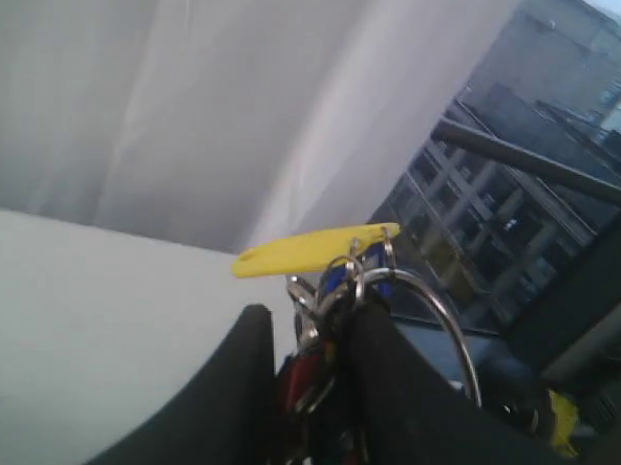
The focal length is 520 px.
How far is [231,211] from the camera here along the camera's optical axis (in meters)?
0.739

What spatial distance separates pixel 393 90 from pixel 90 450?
52.8 centimetres

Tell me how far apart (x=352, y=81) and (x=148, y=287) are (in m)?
0.362

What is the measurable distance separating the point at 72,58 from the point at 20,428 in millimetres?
369

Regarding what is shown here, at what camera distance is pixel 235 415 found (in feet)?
0.247

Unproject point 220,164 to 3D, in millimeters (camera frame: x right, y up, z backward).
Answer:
(-120, 90, -685)

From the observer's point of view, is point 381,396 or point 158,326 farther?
point 158,326

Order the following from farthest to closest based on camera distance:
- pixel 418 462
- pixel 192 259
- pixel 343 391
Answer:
pixel 192 259 > pixel 343 391 > pixel 418 462

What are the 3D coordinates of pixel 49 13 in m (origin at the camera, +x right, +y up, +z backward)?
(-0.265, 0.224, -0.517)

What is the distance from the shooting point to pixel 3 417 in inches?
16.85

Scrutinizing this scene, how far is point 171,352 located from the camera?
1.840ft

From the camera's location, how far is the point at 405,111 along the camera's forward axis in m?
0.706

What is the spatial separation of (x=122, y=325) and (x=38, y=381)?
10.5 cm

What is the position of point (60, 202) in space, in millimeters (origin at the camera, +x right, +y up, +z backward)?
(-318, 38, -656)

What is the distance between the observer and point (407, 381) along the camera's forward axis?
0.083 meters

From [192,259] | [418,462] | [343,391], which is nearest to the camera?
[418,462]

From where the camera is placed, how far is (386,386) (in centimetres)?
8.2

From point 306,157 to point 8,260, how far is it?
38.0 cm

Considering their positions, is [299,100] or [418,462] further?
[299,100]

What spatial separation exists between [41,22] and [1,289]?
0.274 m

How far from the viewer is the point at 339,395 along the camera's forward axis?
0.109 meters

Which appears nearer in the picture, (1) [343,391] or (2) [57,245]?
(1) [343,391]

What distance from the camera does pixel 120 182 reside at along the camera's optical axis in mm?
662
